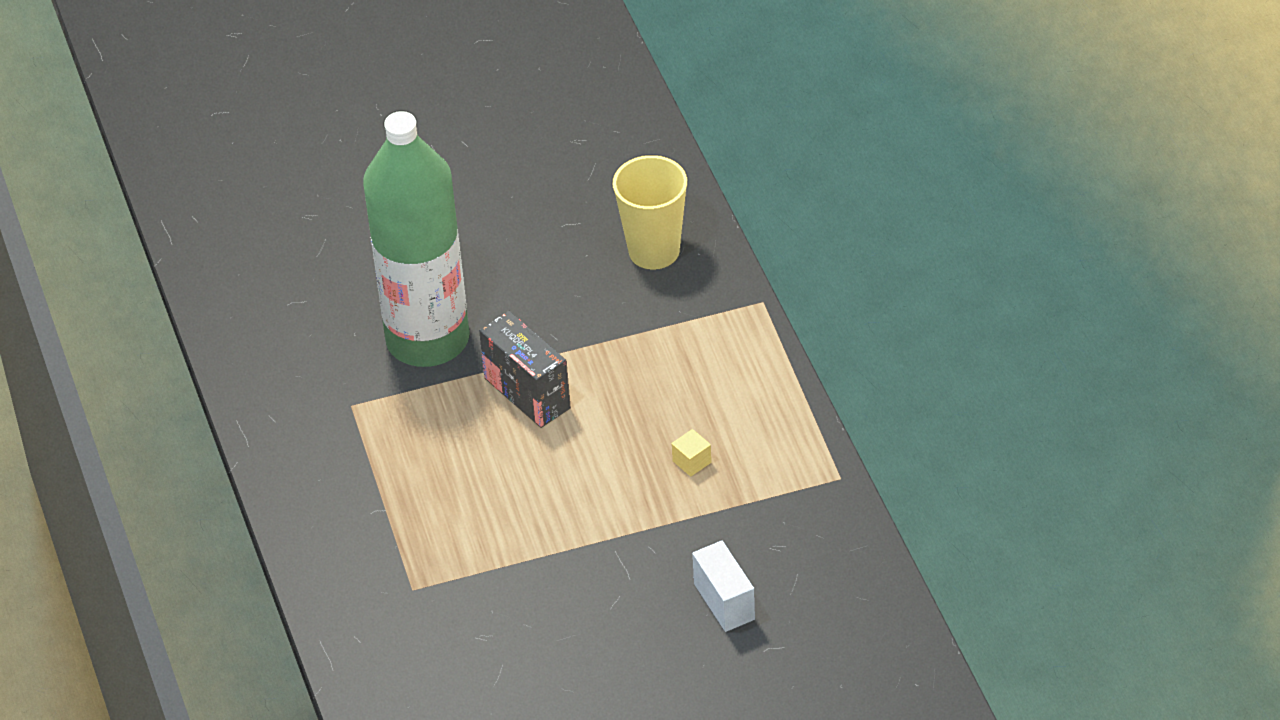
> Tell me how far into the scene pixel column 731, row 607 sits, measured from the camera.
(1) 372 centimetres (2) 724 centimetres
1
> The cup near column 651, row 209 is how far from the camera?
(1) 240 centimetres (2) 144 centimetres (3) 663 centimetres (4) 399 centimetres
4
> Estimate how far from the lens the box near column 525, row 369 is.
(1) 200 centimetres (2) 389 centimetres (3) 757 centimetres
2
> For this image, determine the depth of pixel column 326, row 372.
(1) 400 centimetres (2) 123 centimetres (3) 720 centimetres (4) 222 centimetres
1
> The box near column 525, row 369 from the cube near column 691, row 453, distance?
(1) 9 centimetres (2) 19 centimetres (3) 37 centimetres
2
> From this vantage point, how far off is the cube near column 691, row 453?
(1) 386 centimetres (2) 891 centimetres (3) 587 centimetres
1
